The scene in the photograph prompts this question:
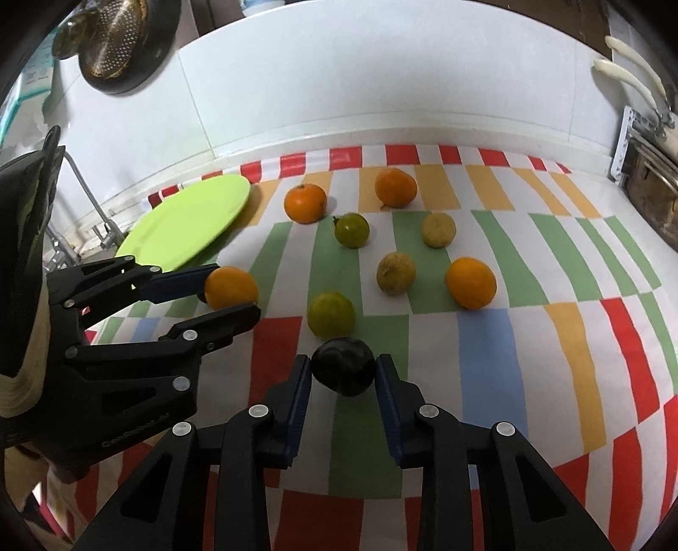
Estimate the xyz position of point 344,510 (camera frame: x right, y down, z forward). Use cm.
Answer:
(0.0, 10.7, 9.4)

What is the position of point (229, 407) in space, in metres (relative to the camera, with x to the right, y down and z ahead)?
(-0.069, 0.071, 0.137)

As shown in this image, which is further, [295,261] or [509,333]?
[295,261]

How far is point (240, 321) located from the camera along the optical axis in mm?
135

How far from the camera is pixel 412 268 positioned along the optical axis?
16.3cm

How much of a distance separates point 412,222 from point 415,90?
0.209 metres

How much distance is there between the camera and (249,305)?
0.450ft

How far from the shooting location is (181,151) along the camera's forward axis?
0.321 m

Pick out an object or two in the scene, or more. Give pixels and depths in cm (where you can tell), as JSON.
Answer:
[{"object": "dark plum", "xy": [343, 371], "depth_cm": 11.0}, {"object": "tap", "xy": [109, 230]}, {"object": "hanging colander", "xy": [115, 43]}, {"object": "checked cloth", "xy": [487, 360], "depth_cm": 13.3}]

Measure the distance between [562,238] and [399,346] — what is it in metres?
0.201

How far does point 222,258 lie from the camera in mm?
232

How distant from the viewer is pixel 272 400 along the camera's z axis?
3.32 inches

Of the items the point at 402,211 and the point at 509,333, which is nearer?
the point at 509,333

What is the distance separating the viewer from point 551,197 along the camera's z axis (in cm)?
22.7

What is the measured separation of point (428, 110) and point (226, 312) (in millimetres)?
348

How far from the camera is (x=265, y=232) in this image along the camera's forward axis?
247mm

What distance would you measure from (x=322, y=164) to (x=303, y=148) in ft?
0.129

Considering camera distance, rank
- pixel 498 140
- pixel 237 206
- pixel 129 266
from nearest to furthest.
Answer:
pixel 129 266, pixel 237 206, pixel 498 140
